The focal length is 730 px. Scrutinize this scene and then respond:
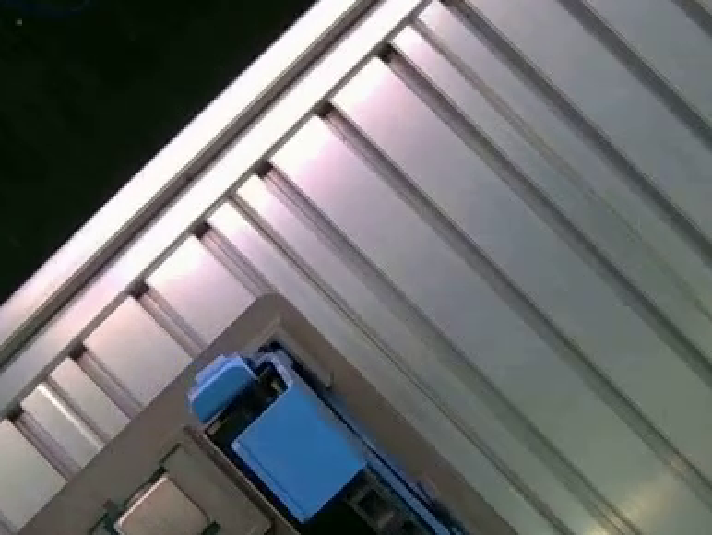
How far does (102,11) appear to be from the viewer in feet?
3.705

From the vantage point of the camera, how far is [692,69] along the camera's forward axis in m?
0.350

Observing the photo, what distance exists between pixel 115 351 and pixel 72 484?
2.40 inches

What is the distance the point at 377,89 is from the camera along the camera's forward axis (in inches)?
13.48

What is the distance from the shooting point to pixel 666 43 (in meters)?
0.350

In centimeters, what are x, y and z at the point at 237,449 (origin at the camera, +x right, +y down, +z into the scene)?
(-2.8, 4.3, 17.0)

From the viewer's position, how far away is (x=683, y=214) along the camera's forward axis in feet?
1.133

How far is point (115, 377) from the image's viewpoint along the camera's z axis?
12.77 inches

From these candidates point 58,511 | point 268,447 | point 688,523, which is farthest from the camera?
point 688,523

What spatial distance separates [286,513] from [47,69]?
111.3cm

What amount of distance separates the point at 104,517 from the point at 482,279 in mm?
197

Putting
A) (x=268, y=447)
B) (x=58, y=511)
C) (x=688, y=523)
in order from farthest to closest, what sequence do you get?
1. (x=688, y=523)
2. (x=58, y=511)
3. (x=268, y=447)

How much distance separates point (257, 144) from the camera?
336mm

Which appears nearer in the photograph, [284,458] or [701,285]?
[284,458]

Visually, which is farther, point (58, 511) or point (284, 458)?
point (58, 511)

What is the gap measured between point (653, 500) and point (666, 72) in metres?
0.198

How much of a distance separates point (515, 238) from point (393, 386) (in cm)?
8.8

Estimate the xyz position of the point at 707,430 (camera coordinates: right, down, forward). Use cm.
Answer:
(16.0, 7.5, 33.9)

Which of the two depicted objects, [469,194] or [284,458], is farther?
[469,194]

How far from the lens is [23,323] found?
1.057 feet

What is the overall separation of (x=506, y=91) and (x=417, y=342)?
124 mm

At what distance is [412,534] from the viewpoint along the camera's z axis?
0.178 m

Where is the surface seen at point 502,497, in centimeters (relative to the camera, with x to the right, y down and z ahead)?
(6.6, 10.4, 33.2)
